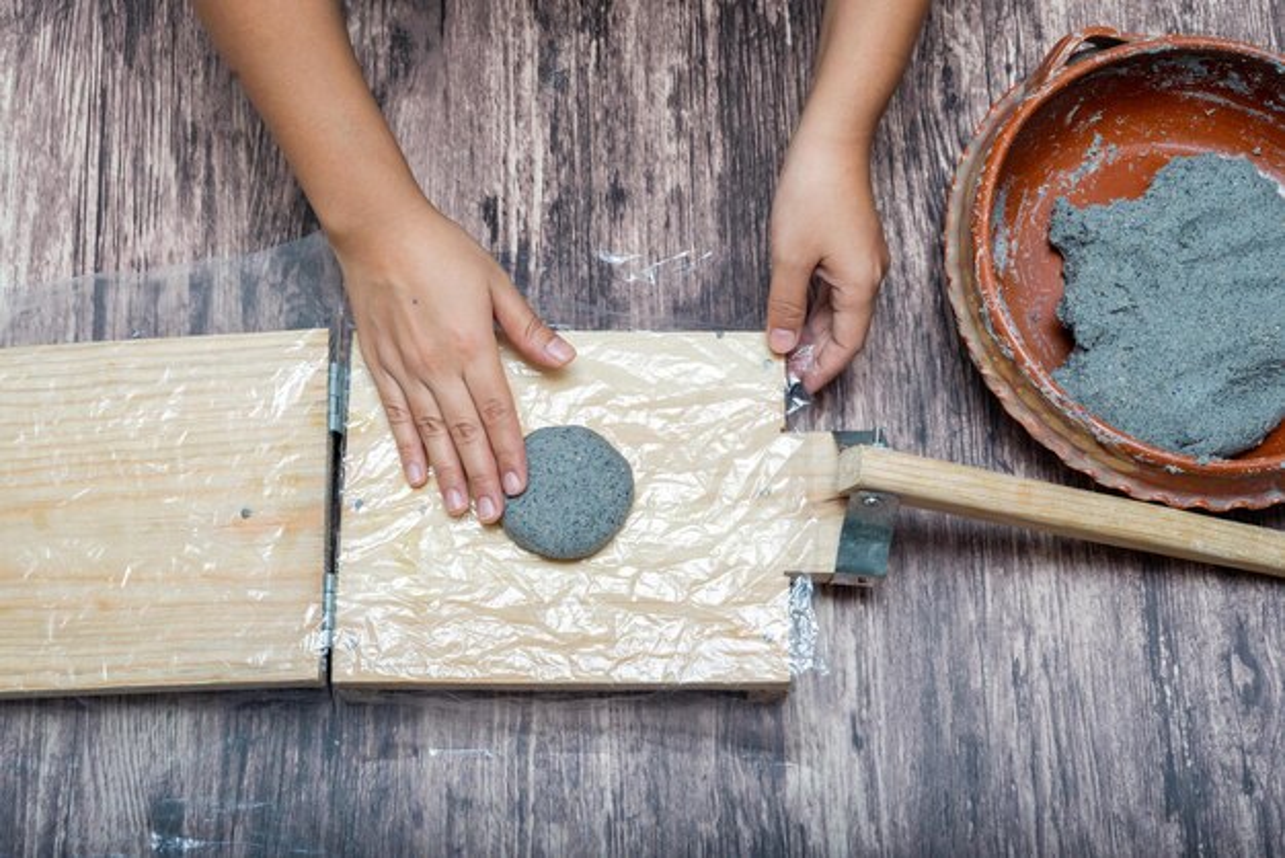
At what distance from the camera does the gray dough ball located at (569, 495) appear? 97 centimeters
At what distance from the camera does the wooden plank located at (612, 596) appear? 98 centimeters
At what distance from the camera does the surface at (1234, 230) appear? 104 centimeters
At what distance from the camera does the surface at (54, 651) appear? 98 centimeters
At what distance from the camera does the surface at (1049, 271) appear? 108 centimeters
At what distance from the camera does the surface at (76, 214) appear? 113 centimeters
